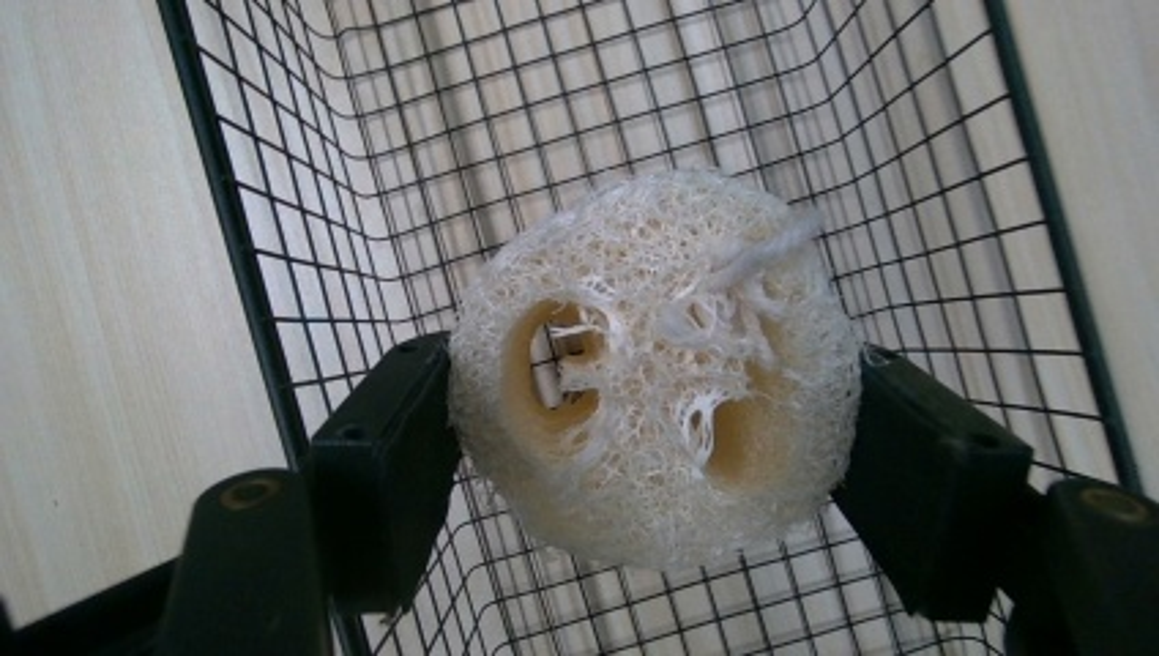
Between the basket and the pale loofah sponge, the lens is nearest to the pale loofah sponge.
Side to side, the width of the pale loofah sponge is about 5.4 cm.
